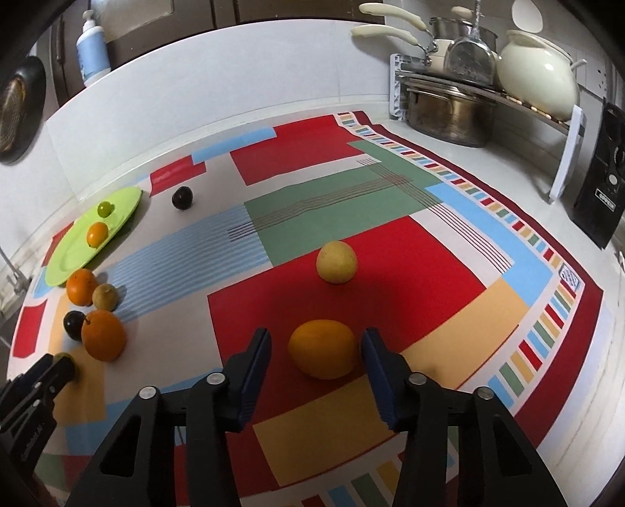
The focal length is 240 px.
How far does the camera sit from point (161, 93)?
267 millimetres

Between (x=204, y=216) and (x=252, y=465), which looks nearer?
(x=252, y=465)

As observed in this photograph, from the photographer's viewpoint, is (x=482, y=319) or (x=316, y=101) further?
(x=316, y=101)

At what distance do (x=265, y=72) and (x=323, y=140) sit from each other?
182 millimetres

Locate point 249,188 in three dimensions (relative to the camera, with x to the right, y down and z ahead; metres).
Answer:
(-0.080, -0.097, 0.273)

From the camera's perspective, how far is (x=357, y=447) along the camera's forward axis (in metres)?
0.096

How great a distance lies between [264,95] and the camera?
0.358 metres

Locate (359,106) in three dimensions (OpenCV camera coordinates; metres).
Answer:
(0.095, -0.350, 0.430)

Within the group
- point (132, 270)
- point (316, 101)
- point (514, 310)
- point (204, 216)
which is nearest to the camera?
point (514, 310)

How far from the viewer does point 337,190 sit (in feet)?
0.823

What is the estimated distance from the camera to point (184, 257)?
200mm

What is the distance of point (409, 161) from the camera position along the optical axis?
299 mm

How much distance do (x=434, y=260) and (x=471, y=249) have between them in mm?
44

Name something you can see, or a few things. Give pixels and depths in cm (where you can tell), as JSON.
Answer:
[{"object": "small orange fruit", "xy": [324, 349], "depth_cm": 11.1}, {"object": "yellow fruit", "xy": [336, 261], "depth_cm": 15.3}, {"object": "soap bottle", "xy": [91, 46]}, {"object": "cream pot", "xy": [538, 78]}, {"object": "black appliance", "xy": [602, 187]}]

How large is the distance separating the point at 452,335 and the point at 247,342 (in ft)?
0.427

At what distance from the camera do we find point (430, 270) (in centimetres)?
16.8

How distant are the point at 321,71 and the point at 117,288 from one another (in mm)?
494

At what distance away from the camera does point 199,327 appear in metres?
0.150
